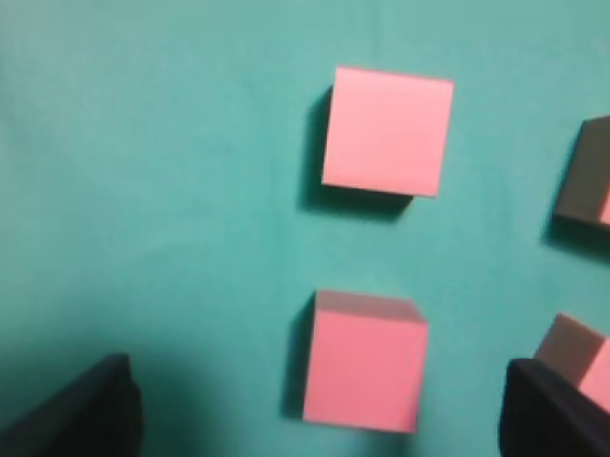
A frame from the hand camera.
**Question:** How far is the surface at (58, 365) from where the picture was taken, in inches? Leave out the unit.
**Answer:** 7.4

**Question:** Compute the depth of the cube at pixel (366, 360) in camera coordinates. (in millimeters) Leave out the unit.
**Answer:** 154

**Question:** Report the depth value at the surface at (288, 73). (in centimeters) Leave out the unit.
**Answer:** 17.6

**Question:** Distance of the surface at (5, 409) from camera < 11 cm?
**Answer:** no

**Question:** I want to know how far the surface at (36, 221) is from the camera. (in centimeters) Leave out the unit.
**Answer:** 18.2

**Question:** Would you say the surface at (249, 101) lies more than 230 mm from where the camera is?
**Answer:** no

